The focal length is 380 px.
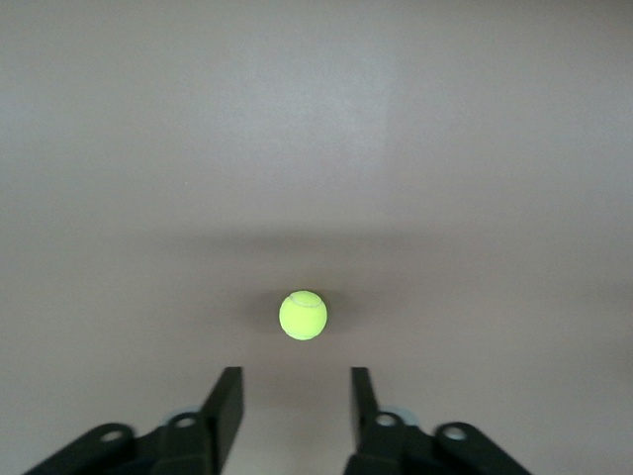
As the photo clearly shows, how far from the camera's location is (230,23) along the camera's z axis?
455mm

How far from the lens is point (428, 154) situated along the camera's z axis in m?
0.49

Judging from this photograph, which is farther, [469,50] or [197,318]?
[197,318]

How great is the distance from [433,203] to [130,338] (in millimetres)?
463

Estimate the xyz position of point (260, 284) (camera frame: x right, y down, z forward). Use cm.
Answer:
(-8.2, 5.9, 53.1)

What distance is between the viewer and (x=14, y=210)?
500 millimetres

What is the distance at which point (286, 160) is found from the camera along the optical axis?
0.49 meters

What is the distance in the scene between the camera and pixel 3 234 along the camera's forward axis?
50.6cm

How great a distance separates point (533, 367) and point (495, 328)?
0.09 m

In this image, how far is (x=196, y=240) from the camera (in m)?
0.52

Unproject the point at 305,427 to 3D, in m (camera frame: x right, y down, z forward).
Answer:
(-0.022, 0.282, 0.579)

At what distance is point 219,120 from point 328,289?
0.868 ft

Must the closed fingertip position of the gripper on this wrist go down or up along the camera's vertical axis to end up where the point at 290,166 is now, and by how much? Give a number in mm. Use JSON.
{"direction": "up", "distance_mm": 159}

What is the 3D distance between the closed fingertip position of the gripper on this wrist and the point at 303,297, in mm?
312

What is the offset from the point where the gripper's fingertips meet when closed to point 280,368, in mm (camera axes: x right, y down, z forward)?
(-47, 122, 393)

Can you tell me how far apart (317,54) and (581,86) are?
33.1cm

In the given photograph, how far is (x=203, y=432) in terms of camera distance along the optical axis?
114mm

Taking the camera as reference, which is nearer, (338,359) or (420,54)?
(420,54)

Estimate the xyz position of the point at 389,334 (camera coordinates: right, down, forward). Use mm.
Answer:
(100, 133, 548)

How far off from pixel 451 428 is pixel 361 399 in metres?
0.03

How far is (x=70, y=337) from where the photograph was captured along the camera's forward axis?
0.54 meters

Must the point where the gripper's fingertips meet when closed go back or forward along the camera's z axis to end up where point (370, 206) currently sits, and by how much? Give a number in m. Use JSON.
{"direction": "forward", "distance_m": 0.344}

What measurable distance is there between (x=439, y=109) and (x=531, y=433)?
0.51 m

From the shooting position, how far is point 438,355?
55.7cm

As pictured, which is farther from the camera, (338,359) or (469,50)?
(338,359)
